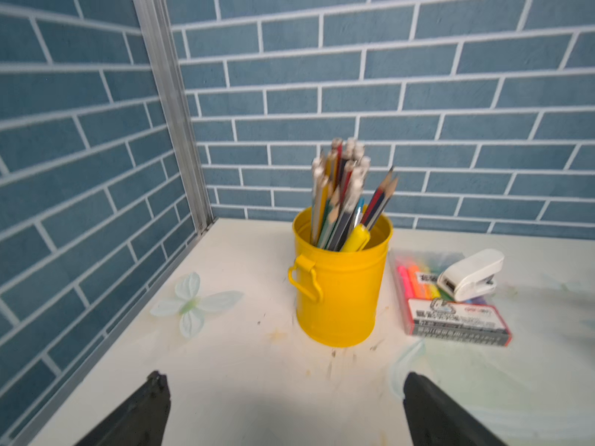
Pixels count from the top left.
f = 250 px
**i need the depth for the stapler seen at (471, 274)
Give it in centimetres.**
Roughly 27.5cm from the viewpoint.

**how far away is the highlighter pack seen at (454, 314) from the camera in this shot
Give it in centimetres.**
Estimated at 27.0cm.

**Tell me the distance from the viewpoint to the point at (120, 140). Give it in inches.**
About 13.7in.

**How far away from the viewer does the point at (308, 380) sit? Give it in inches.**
Maybe 9.2in.

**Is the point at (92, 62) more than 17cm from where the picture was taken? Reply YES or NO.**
YES

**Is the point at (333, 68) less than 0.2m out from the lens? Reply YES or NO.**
NO

